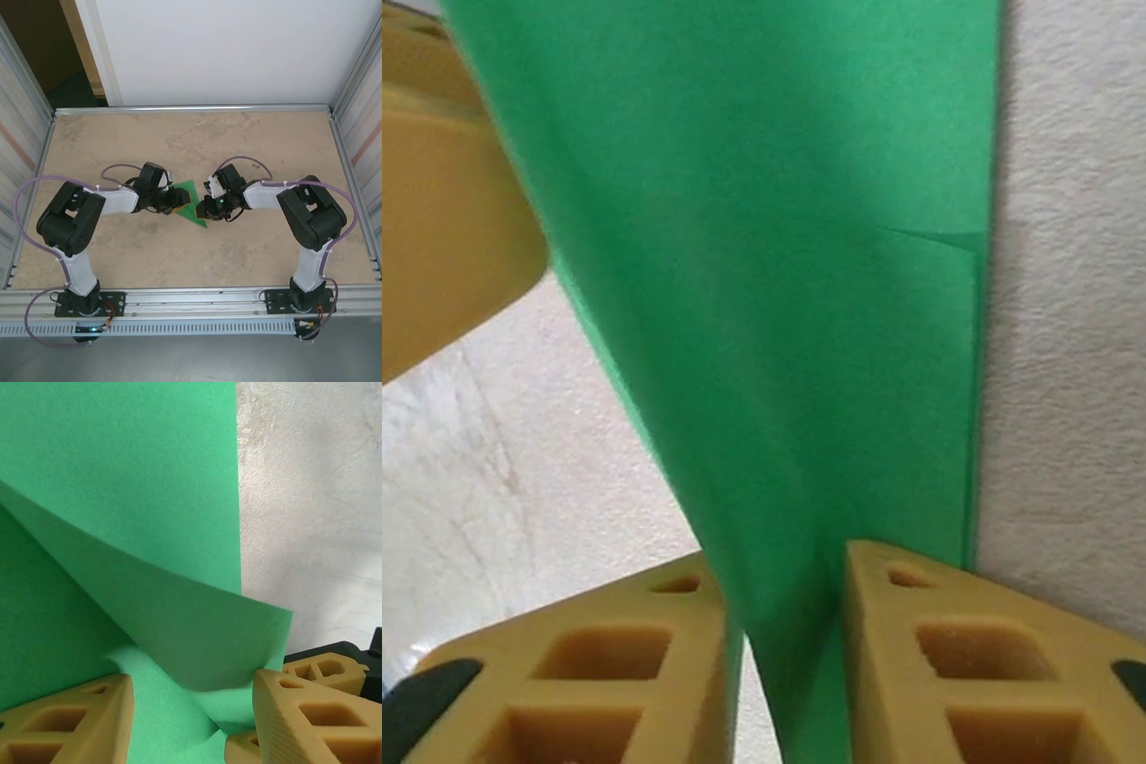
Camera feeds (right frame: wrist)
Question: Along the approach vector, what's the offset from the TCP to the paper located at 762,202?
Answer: 0.3 inches in the pointing direction.

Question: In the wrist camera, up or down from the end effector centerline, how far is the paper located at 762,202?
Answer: Target offset 1.9 inches up.

